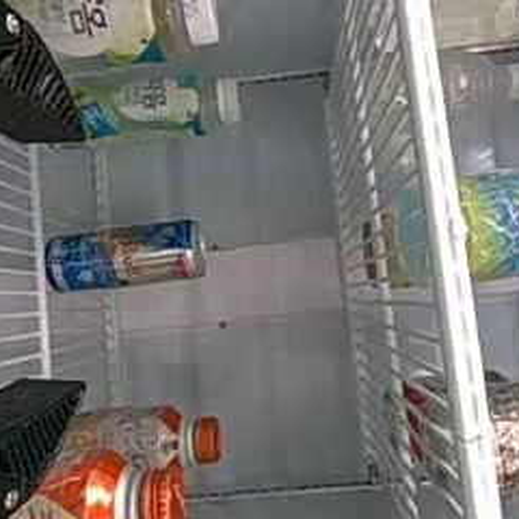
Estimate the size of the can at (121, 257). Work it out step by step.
Actual size ≈ 13.5 cm
Edges: (45, 267), (204, 247)
Size in pixels = √((204 - 45)² + (267 - 247)²) = 160 px
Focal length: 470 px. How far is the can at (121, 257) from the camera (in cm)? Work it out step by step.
Distance from the camera = focal length · actual size / size in pixels = 470 · 13.5 / 160 = 39.7 cm
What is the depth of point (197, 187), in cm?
56.5
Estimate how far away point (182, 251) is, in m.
0.390
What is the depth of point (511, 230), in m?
0.249
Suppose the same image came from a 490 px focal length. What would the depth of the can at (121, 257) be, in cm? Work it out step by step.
Distance from the camera = focal length · actual size / size in pixels = 490 · 13.5 / 160 = 41.3 cm
